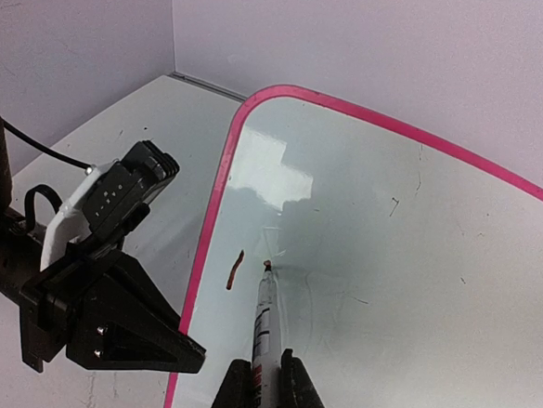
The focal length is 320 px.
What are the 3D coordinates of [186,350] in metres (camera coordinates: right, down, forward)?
(-0.049, 0.085, 0.168)

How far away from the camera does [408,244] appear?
0.461 ft

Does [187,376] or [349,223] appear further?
[187,376]

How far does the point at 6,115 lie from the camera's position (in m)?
0.38

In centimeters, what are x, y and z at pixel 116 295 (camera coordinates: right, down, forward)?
(-8.6, 5.0, 15.8)

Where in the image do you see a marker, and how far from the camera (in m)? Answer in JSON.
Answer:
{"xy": [265, 313], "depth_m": 0.116}

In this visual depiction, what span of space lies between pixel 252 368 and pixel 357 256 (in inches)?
3.12

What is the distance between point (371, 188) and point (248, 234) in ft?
0.20

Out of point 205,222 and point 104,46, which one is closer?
point 205,222

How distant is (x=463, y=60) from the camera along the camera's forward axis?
378 millimetres

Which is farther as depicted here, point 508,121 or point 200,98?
point 200,98

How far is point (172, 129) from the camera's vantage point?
517mm

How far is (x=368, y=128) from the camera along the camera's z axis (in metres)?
0.13

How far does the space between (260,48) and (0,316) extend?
0.60 metres

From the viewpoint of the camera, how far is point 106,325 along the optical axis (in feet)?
0.51

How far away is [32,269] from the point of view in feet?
0.50

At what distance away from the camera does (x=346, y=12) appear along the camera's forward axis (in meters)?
0.43

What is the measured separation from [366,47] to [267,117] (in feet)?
1.33
